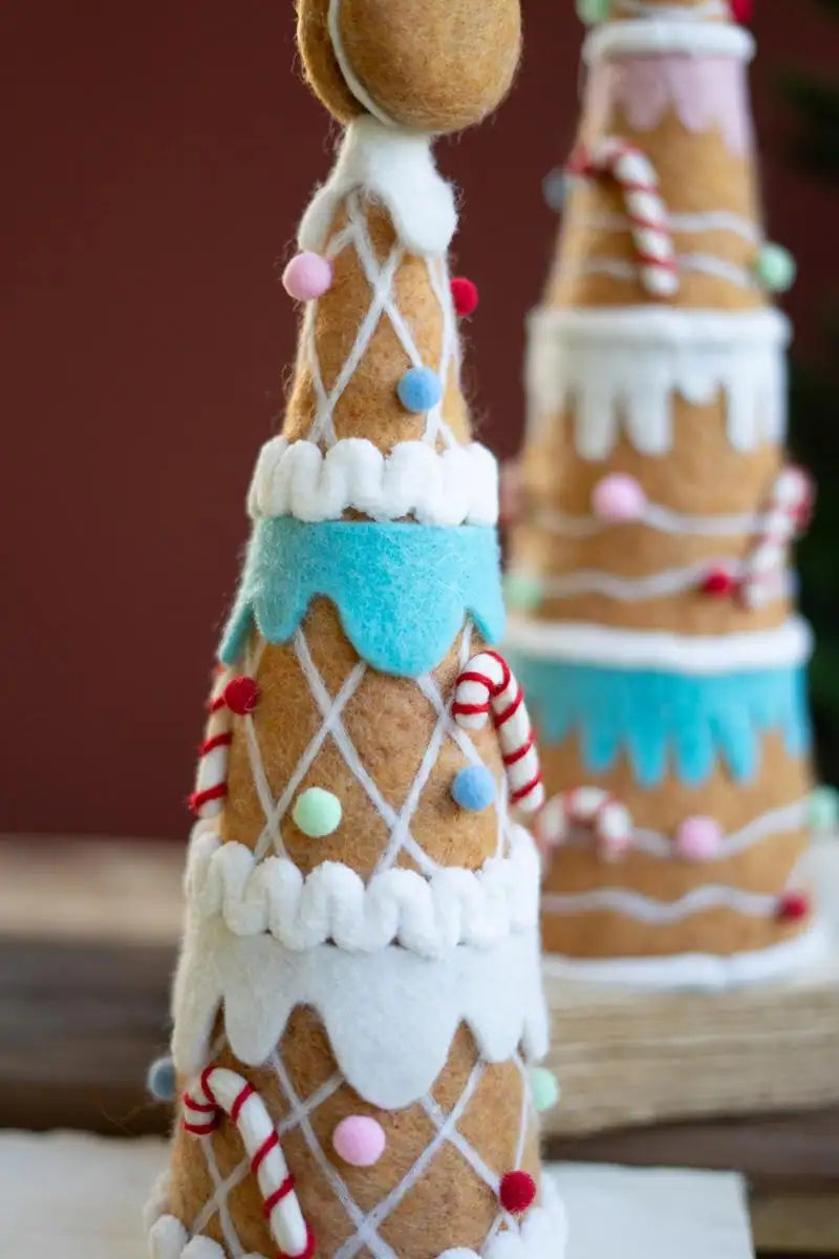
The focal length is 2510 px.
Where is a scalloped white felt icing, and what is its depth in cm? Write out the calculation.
Location: (359, 1003)
Edges: (175, 996), (544, 1014)
Span in the image = √((544 - 175)² + (1014 - 996)²) = 369 px
Real span ≈ 8.5 cm
Depth = focal length · real span / span in the image = 2510 · 8.5 / 369 = 57.8 cm
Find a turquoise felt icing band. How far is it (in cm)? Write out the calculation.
Location: (666, 716)
Edges: (530, 705), (809, 725)
Span in the image = √((809 - 530)² + (725 - 705)²) = 280 px
Real span ≈ 8.6 cm
Depth = focal length · real span / span in the image = 2510 · 8.6 / 280 = 77.1 cm
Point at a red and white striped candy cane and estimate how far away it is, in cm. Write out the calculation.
Location: (637, 207)
Edges: (603, 136), (675, 291)
Span in the image = √((675 - 603)² + (291 - 136)²) = 171 px
Real span ≈ 5.2 cm
Depth = focal length · real span / span in the image = 2510 · 5.2 / 171 = 76.3 cm
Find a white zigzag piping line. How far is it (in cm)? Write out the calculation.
Location: (360, 904)
Edges: (187, 892), (536, 907)
Span in the image = √((536 - 187)² + (907 - 892)²) = 349 px
Real span ≈ 8.0 cm
Depth = focal length · real span / span in the image = 2510 · 8.0 / 349 = 57.5 cm
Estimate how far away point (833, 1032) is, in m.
0.766
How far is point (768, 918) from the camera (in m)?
0.784
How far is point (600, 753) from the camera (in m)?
0.779
